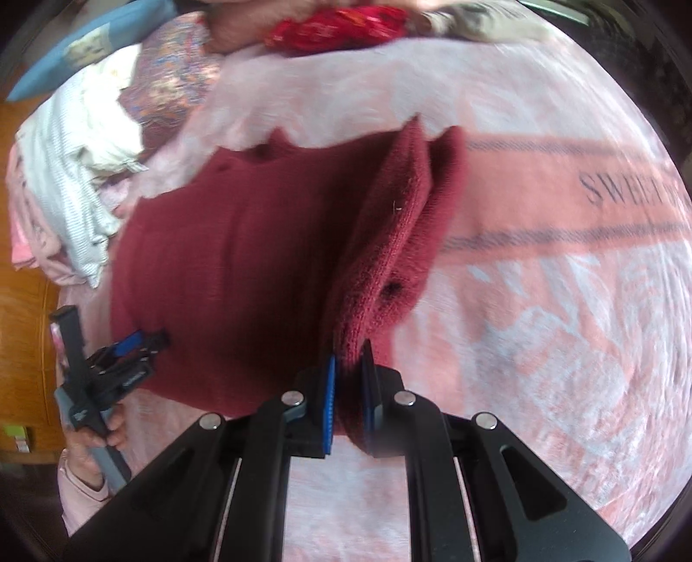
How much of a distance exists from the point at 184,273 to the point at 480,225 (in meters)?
0.294

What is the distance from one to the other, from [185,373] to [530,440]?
330 millimetres

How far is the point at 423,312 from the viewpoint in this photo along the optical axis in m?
0.205

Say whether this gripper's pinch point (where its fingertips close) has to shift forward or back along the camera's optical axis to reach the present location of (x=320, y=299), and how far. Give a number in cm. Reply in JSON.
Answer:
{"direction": "forward", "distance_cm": 7.3}

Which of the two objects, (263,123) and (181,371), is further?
(263,123)

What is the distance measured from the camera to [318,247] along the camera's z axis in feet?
0.703

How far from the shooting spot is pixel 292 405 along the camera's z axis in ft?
0.239

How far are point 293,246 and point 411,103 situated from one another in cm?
22.6

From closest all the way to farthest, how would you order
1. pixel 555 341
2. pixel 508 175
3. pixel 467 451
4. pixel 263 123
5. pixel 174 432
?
pixel 467 451
pixel 555 341
pixel 508 175
pixel 174 432
pixel 263 123

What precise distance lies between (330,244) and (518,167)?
0.204 metres

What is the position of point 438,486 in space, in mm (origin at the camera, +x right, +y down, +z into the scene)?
(20, 43, 43)

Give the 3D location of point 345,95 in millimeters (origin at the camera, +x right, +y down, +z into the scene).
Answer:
(-1, -255, 292)

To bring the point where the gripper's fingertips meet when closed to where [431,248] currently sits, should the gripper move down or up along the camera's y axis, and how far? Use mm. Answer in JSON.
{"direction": "up", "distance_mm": 59}

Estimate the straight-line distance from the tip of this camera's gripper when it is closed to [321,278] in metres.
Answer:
0.090

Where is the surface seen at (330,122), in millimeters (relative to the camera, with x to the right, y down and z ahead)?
(-20, -200, 284)

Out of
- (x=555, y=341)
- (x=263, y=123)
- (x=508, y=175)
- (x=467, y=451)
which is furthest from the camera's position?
(x=263, y=123)

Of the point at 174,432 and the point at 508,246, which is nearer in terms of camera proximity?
the point at 508,246

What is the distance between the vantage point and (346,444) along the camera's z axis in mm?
192

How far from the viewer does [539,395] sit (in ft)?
0.531

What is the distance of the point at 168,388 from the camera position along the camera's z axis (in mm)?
234

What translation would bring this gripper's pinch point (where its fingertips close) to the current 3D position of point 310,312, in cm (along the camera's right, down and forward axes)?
(-2.9, -1.6, 7.5)

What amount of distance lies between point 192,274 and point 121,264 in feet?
0.596

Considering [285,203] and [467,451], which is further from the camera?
[285,203]

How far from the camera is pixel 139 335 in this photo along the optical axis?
0.268m

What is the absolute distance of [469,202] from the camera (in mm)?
214

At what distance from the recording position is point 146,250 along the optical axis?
0.284 m

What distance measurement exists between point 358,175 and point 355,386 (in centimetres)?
17.7
